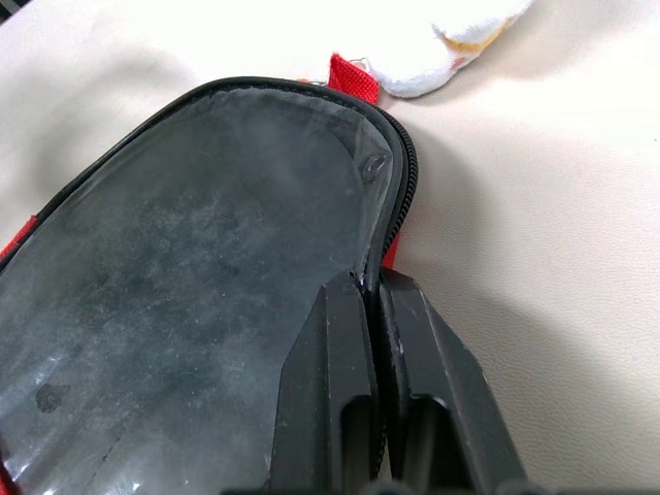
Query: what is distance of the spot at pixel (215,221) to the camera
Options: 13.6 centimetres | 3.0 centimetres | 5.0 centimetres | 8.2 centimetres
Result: 13.6 centimetres
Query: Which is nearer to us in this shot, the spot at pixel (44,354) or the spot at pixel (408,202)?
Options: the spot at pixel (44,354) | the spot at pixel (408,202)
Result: the spot at pixel (408,202)
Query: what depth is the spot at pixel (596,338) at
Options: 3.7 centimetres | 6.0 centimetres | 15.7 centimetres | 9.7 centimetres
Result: 9.7 centimetres
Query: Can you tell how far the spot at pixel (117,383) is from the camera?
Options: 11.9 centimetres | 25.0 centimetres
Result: 11.9 centimetres
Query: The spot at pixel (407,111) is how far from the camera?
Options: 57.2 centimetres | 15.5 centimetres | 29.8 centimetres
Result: 15.5 centimetres
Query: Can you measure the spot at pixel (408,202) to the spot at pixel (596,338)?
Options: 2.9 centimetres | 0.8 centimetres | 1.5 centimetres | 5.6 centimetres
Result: 5.6 centimetres
